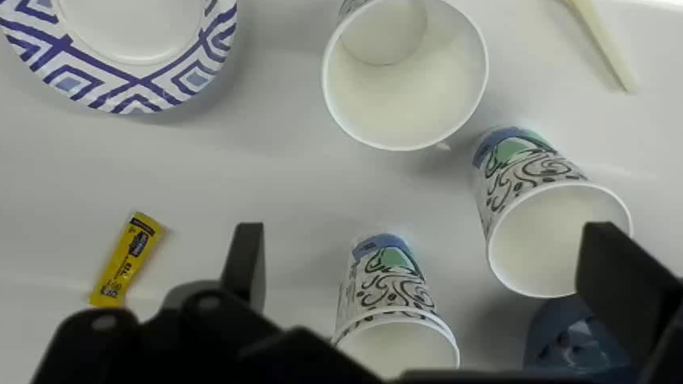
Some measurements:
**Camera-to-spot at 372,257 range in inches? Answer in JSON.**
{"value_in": 17.9}

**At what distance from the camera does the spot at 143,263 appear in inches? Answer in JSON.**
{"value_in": 19.6}

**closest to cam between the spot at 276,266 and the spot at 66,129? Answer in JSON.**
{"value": "spot at 66,129"}

